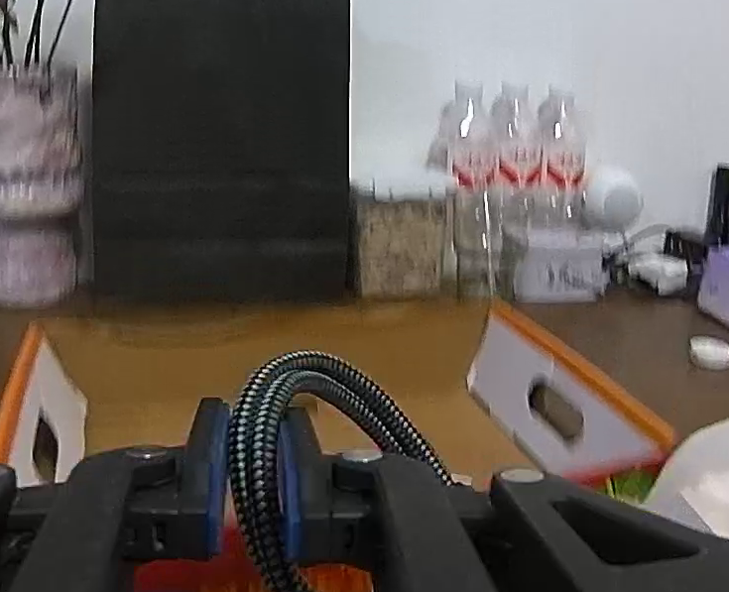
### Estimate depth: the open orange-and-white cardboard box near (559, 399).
Around 0.447 metres

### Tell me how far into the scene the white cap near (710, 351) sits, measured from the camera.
Around 0.636 metres

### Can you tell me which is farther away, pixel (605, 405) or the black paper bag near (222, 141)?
The black paper bag near (222, 141)

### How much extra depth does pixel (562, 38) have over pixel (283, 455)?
Around 0.730 metres

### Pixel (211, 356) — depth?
Around 0.498 metres

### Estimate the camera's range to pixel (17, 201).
Around 0.661 metres

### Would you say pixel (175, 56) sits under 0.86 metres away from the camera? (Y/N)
Y

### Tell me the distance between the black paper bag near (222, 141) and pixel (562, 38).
Around 0.446 metres

